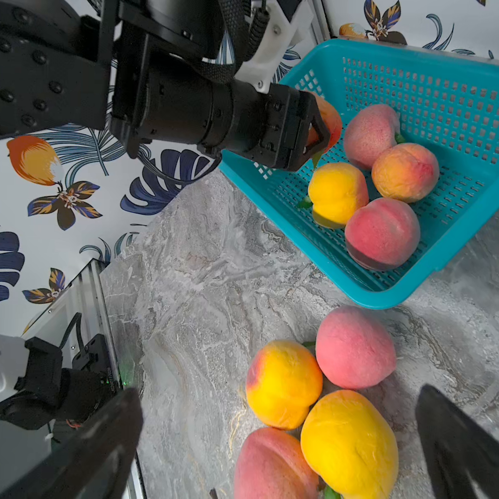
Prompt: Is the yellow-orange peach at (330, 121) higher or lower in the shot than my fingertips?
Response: higher

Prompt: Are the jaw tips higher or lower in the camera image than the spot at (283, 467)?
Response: higher

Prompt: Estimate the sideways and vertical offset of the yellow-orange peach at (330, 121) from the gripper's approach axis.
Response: 5.3cm right and 6.2cm up

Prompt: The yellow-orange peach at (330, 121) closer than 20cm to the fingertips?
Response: no

